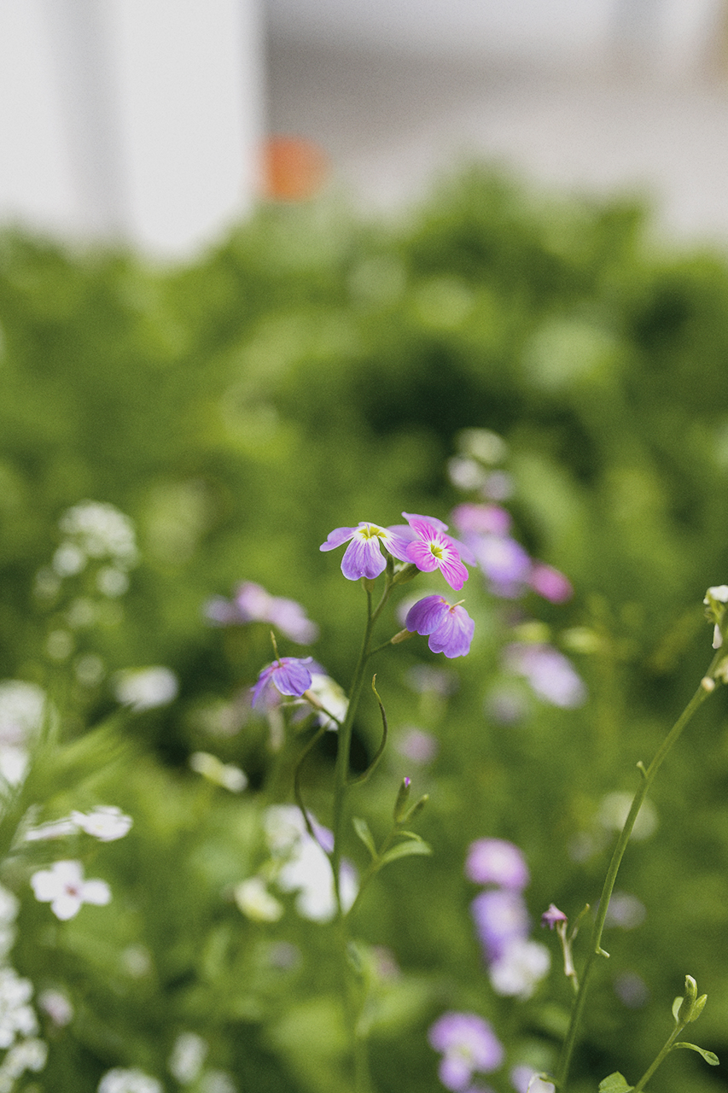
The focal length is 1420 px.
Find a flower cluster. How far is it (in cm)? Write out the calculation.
Location: (505, 918)
Endpoints: (487, 838), (521, 997)
Size in pixels = sqrt((521 - 487)**2 + (997 - 838)**2) = 163 px
Real size ~ 4.2 cm
Depth = focal length * real size / size in pixels = 1420 * 4.2 / 163 = 36.6 cm
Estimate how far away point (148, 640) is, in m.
0.544
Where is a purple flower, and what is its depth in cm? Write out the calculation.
Location: (263, 612)
Endpoints: (209, 600), (317, 627)
Size in pixels = sqrt((317 - 209)**2 + (627 - 600)**2) = 111 px
Real size ~ 2.7 cm
Depth = focal length * real size / size in pixels = 1420 * 2.7 / 111 = 34.5 cm
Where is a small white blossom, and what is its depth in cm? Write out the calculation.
Location: (68, 889)
Endpoints: (31, 882), (110, 897)
Size in pixels = sqrt((110 - 31)**2 + (897 - 882)**2) = 80 px
Real size ~ 1.7 cm
Depth = focal length * real size / size in pixels = 1420 * 1.7 / 80 = 30.2 cm
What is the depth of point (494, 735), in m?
0.476
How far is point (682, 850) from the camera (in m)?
0.443
